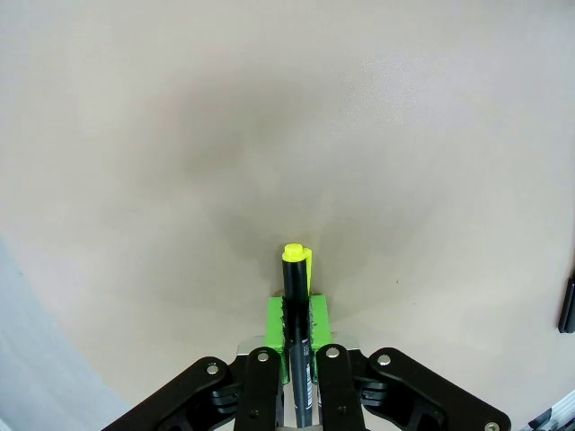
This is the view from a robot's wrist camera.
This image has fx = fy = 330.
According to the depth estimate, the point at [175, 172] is 141 millimetres from the camera.
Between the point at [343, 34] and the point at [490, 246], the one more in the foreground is the point at [343, 34].
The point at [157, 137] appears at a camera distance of 136 millimetres.
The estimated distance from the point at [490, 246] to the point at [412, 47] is 107 millimetres.
